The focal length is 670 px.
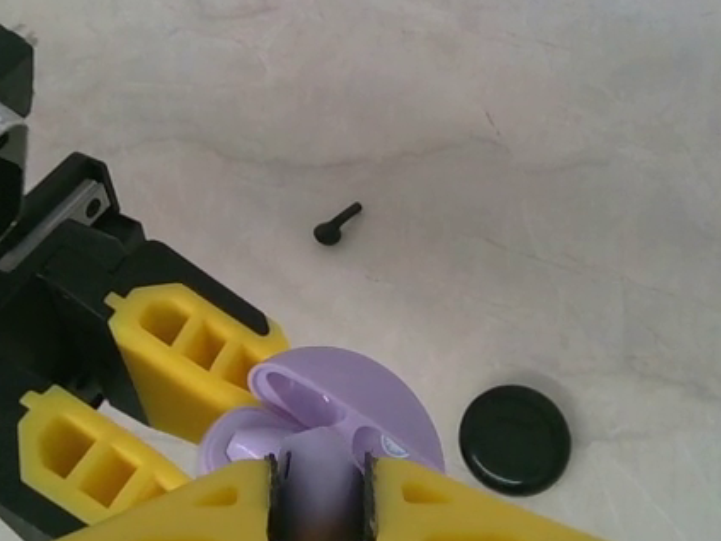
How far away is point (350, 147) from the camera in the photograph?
412mm

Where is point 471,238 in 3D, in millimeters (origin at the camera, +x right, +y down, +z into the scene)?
(59, -18, 368)

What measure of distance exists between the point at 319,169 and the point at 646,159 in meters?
0.183

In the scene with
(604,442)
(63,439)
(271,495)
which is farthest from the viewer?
(604,442)

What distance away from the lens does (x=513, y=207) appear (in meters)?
0.367

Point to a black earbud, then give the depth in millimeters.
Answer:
(336,226), 384 millimeters

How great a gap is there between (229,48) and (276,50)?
0.131ft

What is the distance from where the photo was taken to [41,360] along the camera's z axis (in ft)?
0.548

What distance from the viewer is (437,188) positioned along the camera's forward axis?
385 mm

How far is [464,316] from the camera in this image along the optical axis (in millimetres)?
353

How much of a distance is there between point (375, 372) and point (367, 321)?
21.8 centimetres

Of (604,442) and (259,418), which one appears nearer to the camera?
(259,418)

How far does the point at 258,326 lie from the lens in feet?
0.543

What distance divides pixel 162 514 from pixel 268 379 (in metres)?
0.073

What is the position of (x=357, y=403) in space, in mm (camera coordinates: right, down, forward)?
(-1, 28, 142)

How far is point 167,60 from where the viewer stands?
1.600 ft

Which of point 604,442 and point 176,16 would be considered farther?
point 176,16

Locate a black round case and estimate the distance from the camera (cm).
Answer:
(515, 437), 30.8 cm

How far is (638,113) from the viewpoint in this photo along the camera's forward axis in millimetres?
367
